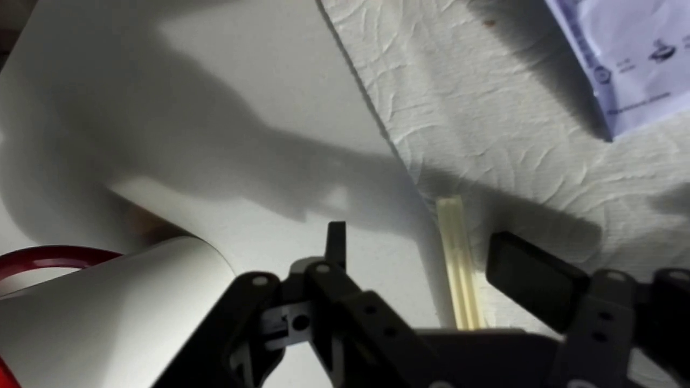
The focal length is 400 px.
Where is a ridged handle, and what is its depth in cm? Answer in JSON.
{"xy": [461, 264], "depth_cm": 16.7}
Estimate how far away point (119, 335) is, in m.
0.18
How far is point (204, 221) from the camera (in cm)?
23.8
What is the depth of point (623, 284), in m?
0.11
